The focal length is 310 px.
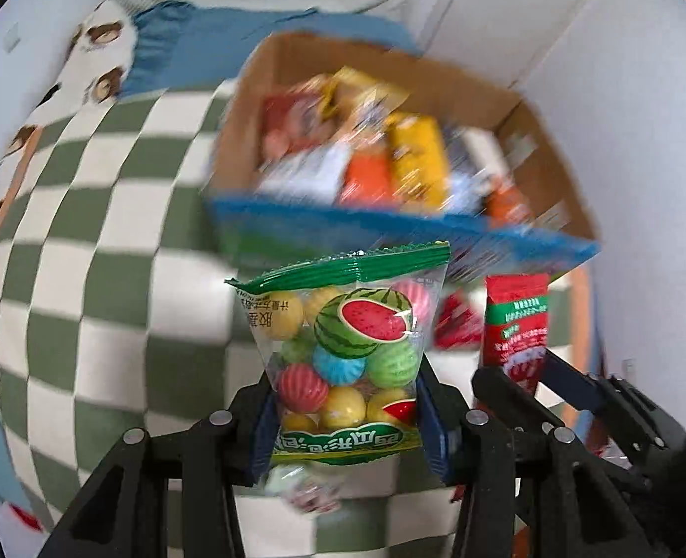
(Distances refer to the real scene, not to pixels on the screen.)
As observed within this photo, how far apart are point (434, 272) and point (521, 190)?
0.990 feet

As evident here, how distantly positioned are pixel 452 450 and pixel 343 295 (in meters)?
0.053

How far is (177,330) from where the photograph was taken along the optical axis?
237 mm

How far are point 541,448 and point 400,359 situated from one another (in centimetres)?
5.2

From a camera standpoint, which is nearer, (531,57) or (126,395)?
(126,395)

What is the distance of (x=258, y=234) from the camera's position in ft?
0.674

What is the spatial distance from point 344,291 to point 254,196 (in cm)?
11.2

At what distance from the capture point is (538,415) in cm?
12.5

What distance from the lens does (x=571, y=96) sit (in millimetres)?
1215

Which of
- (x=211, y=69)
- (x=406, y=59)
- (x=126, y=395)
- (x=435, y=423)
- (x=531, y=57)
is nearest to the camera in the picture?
(x=435, y=423)

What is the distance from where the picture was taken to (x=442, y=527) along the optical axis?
9.34 inches

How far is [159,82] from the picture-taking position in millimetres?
703

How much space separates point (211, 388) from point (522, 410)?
0.232 metres

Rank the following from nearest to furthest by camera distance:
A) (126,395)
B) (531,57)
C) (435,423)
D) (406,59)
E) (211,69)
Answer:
(435,423) < (126,395) < (406,59) < (211,69) < (531,57)

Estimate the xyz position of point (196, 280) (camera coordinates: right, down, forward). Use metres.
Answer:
(-0.129, 0.002, 0.250)

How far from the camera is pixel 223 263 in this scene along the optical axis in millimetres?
259

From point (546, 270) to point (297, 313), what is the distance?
27.5 centimetres

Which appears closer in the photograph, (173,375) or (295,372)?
(295,372)

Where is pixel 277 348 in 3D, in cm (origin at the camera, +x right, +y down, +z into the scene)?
(-2.0, 2.1, 9.1)

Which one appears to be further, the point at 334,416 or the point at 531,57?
the point at 531,57

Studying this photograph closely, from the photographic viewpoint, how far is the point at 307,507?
0.225 meters

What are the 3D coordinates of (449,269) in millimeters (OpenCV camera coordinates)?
(95, -8, 261)

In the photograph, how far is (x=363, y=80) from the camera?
0.307m
